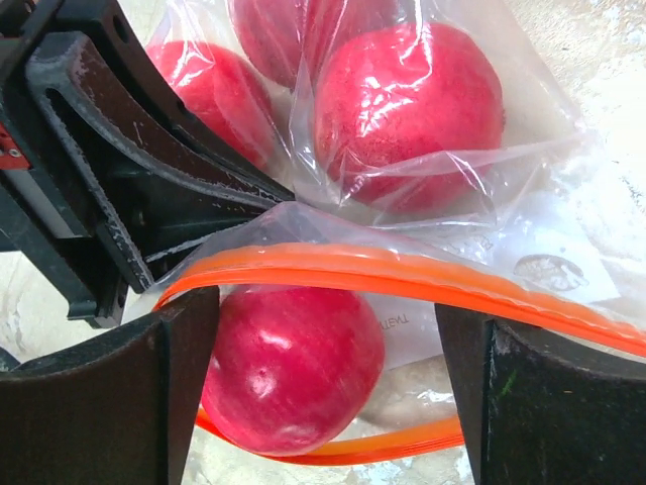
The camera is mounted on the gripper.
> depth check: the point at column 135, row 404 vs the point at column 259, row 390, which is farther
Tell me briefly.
the point at column 259, row 390
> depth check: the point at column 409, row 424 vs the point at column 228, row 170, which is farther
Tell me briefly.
the point at column 409, row 424
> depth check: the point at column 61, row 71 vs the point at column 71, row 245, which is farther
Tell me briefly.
the point at column 71, row 245
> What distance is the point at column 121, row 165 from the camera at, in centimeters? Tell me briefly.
12.7 cm from the camera.
